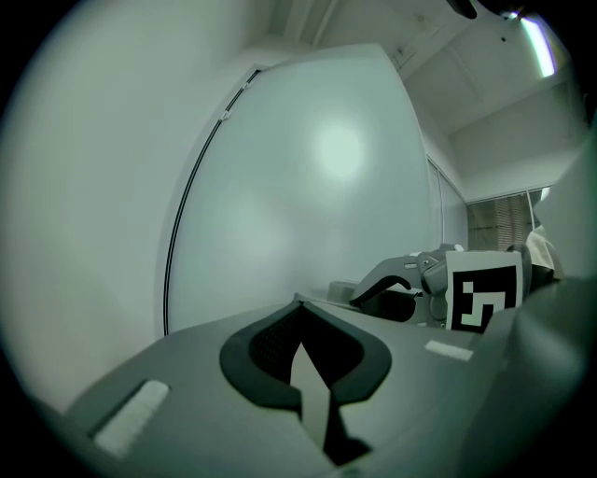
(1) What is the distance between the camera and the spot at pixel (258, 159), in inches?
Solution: 25.9 in
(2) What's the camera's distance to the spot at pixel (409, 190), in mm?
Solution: 923 mm
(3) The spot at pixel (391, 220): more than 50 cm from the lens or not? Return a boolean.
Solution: true
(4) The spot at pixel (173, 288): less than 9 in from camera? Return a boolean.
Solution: false
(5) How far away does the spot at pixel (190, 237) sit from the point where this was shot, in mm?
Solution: 541 mm
